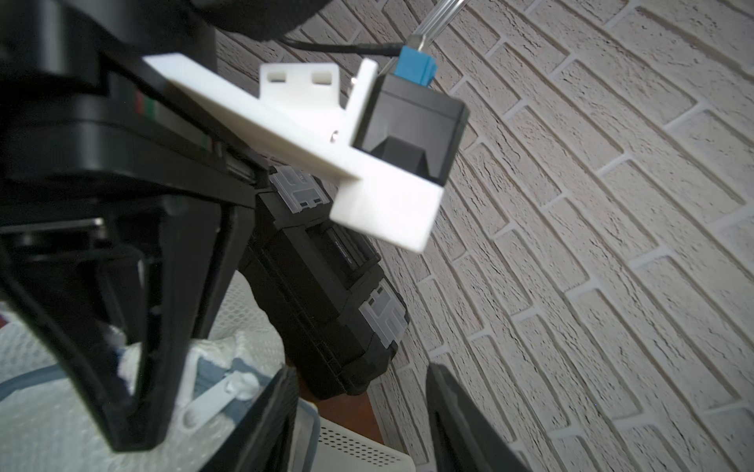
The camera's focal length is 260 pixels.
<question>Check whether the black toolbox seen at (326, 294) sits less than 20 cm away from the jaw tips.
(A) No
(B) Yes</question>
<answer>(A) No</answer>
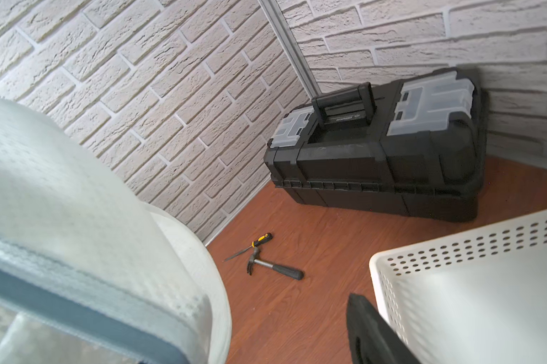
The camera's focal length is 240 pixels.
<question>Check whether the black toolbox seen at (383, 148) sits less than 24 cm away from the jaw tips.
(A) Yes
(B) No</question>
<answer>(B) No</answer>
